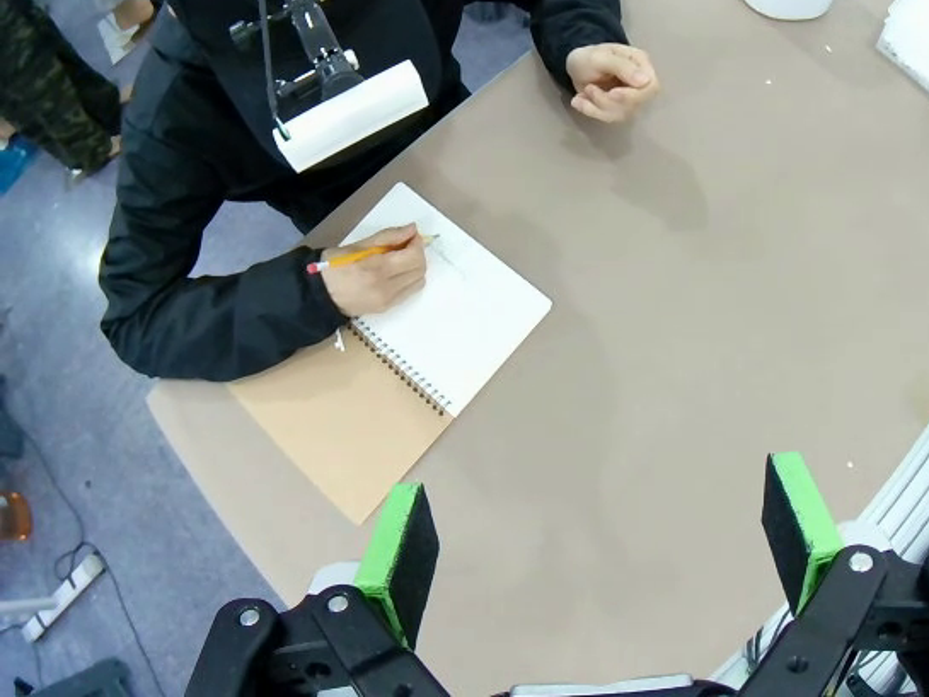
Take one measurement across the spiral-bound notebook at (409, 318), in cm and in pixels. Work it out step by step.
Real size: about 28.1 cm
Endpoints: (291, 457), (475, 242)
Size in pixels = sqrt((475 - 291)^2 + (457 - 242)^2) = 283 px
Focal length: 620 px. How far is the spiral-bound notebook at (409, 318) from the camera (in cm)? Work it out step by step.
Depth = focal length * real size / size in pixels = 620 * 28.1 / 283 = 61.6 cm
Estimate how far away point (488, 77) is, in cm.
171.3
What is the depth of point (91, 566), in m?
1.264
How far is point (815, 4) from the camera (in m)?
0.642
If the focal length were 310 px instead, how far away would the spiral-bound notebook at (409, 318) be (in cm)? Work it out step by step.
Depth = focal length * real size / size in pixels = 310 * 28.1 / 283 = 30.8 cm
